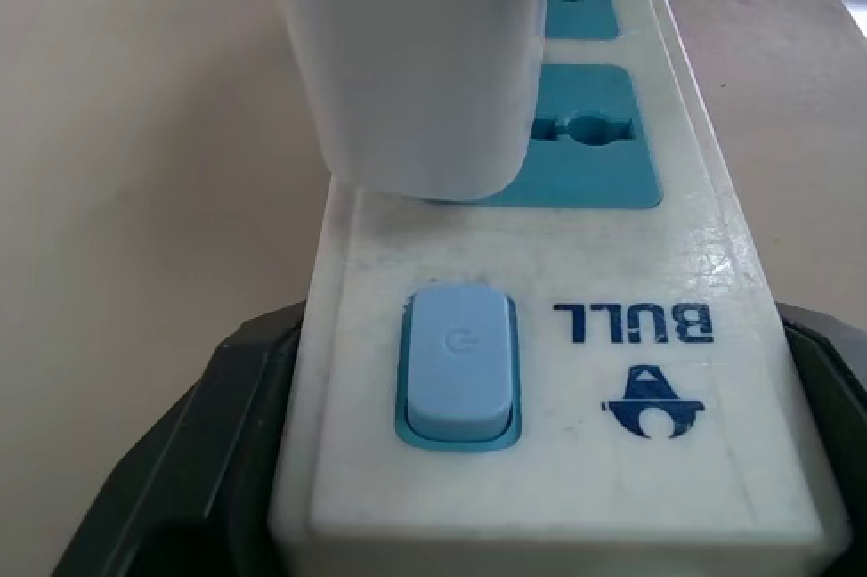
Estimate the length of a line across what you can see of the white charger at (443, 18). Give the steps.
True span ≈ 2.6 cm
Endpoints: (285, 18), (543, 18)
Span in the image = 543 - 285 = 258 px
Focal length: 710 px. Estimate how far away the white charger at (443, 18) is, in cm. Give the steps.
Distance = focal length * true span / span in the image = 710 * 2.6 / 258 = 7.2 cm
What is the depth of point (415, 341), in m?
0.077
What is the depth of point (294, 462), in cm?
7.1
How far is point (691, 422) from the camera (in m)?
0.075
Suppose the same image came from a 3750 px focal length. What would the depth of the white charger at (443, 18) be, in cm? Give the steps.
Distance = focal length * true span / span in the image = 3750 * 2.6 / 258 = 37.8 cm
